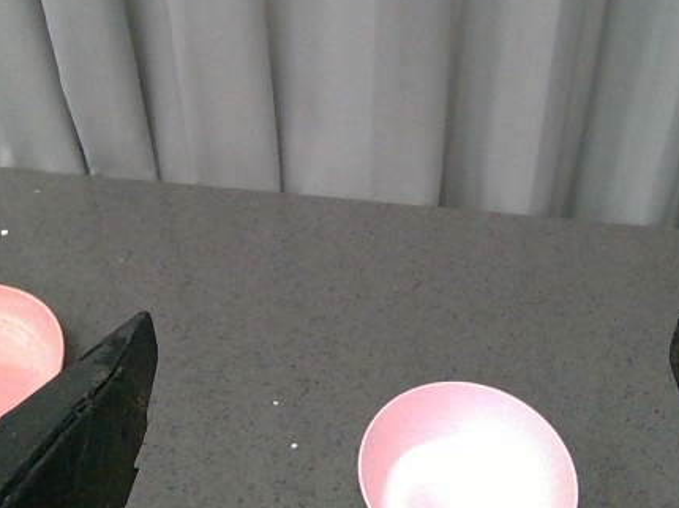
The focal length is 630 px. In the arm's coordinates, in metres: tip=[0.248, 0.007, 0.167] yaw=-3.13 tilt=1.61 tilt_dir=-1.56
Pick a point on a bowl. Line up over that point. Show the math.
Bowl: pixel (466, 472)
Where the gripper would land: below the picture
Error right in the picture ≈ 0.059 m
Error up in the picture ≈ 0.193 m
Picture right, in the arm's axes = (cos(yaw), sin(yaw)) = (cos(-3.13), sin(-3.13)) = (-1.000, -0.012)
Picture up, in the arm's axes = (-sin(yaw), cos(yaw)) = (0.012, -1.000)
Move = error right × picture right + error up × picture up = 0.059 × (-1.000, -0.012) + 0.193 × (0.012, -1.000) = (-0.057, -0.194) m
New position = tip + move = (0.248, 0.007) + (-0.057, -0.194) = (0.191, -0.187) m
Length of the move = √((-0.057)² + (-0.194)²) = 0.202 m
Lined up before the move (within 0.02 m)? 0.202 ≥ 0.02, so no
